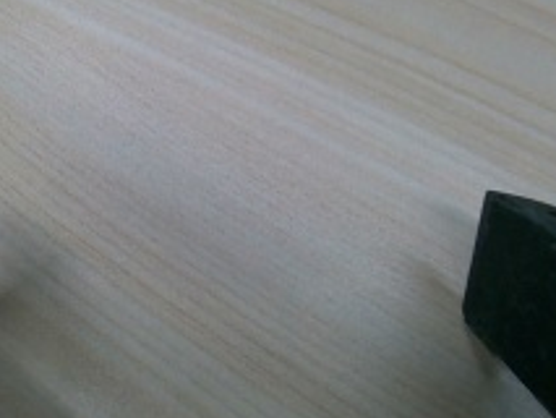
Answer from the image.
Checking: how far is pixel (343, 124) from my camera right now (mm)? 158mm
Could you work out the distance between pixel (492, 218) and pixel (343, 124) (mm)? 64mm
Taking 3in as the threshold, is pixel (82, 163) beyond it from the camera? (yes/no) yes
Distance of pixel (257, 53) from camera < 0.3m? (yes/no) yes
